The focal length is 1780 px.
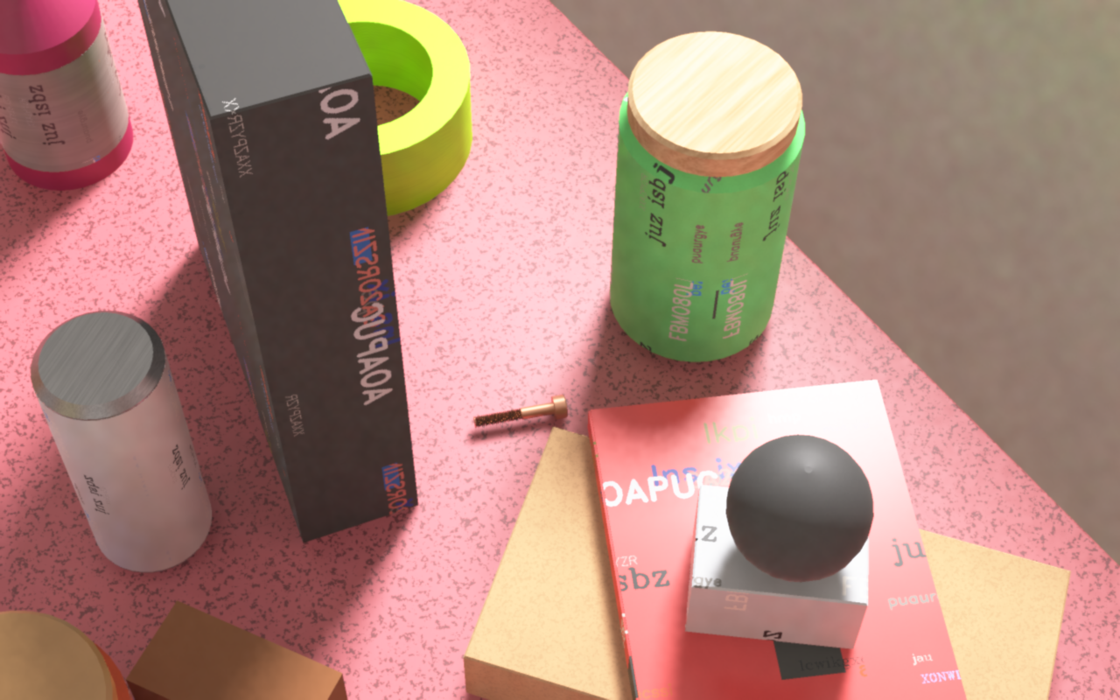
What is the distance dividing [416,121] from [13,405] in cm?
24.1

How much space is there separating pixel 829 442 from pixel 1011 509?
0.183 metres

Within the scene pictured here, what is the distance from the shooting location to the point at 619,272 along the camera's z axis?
0.847 meters

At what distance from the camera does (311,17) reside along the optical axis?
0.607 m

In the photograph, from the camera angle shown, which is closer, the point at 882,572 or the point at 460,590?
the point at 882,572

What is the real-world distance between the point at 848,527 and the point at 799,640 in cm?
8.2

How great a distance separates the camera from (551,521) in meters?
0.778

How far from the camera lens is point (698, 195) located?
30.08 inches

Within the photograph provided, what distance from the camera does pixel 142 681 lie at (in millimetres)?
715

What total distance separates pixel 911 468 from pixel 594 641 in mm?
189

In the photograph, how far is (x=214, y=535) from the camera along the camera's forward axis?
81.4 cm

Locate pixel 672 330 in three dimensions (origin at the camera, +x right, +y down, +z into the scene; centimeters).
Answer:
(5.3, -0.9, 84.7)

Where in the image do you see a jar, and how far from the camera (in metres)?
[703, 194], 0.763 metres

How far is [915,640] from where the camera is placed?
0.731 m

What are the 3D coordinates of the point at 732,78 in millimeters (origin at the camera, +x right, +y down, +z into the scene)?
(75, -118, 774)

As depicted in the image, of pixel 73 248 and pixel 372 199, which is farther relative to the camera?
pixel 73 248

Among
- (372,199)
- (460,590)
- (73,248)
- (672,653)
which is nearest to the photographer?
(372,199)

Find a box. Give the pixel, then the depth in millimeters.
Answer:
(295, 240), 643 millimeters

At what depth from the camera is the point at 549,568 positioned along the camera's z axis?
2.510ft
